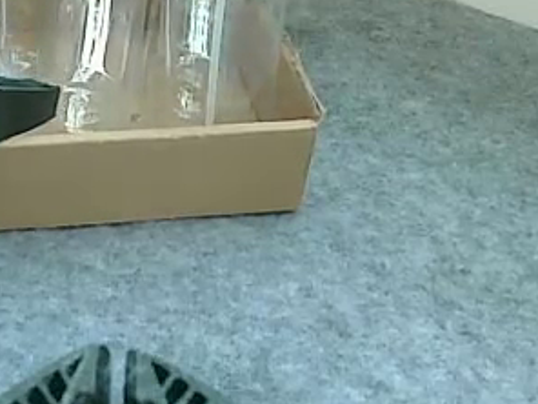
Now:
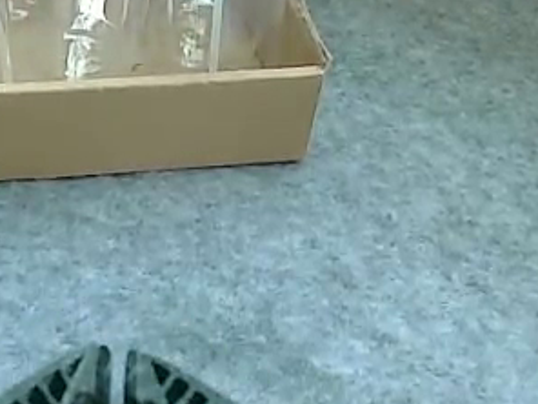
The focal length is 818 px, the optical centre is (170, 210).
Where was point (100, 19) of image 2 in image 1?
[99, 71]
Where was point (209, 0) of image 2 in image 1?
[206, 55]
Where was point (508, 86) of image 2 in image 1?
[498, 137]
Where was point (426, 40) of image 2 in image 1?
[417, 92]
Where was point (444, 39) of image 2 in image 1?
[435, 91]
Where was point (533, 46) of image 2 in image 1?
[522, 98]
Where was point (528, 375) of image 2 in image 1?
out of view
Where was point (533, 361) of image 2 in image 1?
out of view
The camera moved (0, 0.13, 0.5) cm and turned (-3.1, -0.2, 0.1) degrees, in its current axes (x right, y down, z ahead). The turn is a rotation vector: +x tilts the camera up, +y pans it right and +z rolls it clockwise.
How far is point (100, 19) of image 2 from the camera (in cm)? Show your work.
Same point in image 1: (99, 71)
Lens distortion: small
Corrected for the turn = (99, 71) rotated by (3.1, 0.2, -0.1) degrees = (101, 25)
Disparity in y = 25 - 19 = 6 px, too small to triangulate
Depth by eye ≈ 33.5 cm
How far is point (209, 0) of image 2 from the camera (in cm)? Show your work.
Same point in image 1: (206, 55)
Lens distortion: small
Corrected for the turn = (206, 55) rotated by (3.1, 0.2, -0.1) degrees = (209, 9)
Disparity in y = 9 - 0 = 9 px, too small to triangulate
Depth by eye ≈ 29.5 cm
